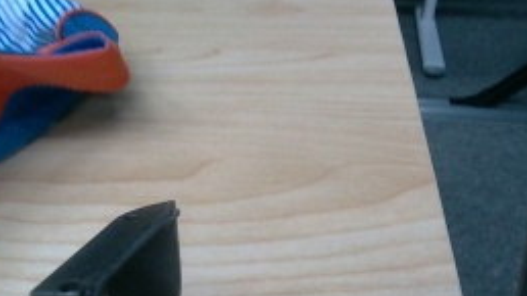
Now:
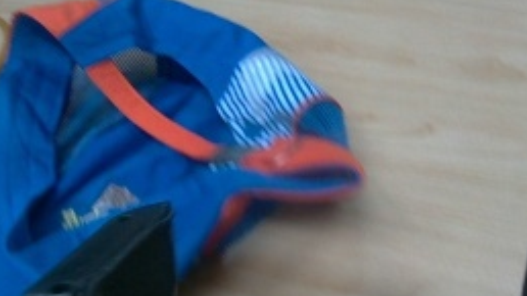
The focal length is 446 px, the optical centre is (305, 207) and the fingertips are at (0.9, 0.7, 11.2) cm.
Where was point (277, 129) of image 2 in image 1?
[42, 48]
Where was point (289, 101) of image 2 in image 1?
[48, 15]
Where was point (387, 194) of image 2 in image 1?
[172, 103]
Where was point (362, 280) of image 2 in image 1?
[143, 168]
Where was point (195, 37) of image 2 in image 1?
out of view
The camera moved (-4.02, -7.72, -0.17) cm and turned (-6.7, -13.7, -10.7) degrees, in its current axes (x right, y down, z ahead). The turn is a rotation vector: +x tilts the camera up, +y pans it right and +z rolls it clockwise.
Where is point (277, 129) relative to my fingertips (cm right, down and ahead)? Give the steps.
Match in image 1: (42, 48)
Lens distortion: small
Without the rotation = (42, 48) rotated by (6.7, 13.7, 10.7) degrees = (196, -30)
Parallax in y = -30 - 129 = -159 px
Pixels from centre = -30 - 207 = -237 px
Depth = (focal length * move down - pixels from centre * move ahead) / parallax = (446 * (-7.72) - (-237) * (-0.17)) / (-159) = (-3443.12 - 40.29) / (-159) = -3483.41 / (-159) = 21.9 cm
Right of the camera = (x - centre x) * depth / focal length = (277 - 305) * 21.9 / 446 = -1.4 cm
Down from the camera = (y - centre y) * depth / focal length = (129 - 207) * 21.9 / 446 = -3.8 cm
From the fingertips = (right, down, depth) - fingertips = (-1.4, -3.8, 21.9) - (0.9, 0.7, 11.2) = (-2.3, -4.5, 10.7) cm
Between the fingers? no
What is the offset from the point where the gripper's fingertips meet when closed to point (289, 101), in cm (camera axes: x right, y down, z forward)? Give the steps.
Match in image 1: (48, 15)
Lens distortion: small
Without the rotation = (48, 15) rotated by (6.7, 13.7, 10.7) degrees = (205, -63)
Parallax in y = -63 - 101 = -164 px
Pixels from centre = -63 - 207 = -270 px
Depth = (focal length * move down - pixels from centre * move ahead) / parallax = (446 * (-7.72) - (-270) * (-0.17)) / (-164) = (-3443.12 - 45.9) / (-164) = -3489.02 / (-164) = 21.3 cm
Right of the camera = (x - centre x) * depth / focal length = (289 - 305) * 21.3 / 446 = -0.8 cm
Down from the camera = (y - centre y) * depth / focal length = (101 - 207) * 21.3 / 446 = -5.1 cm
From the fingertips = (right, down, depth) - fingertips = (-0.8, -5.1, 21.3) - (0.9, 0.7, 11.2) = (-1.7, -5.8, 10.1) cm
Between the fingers? no
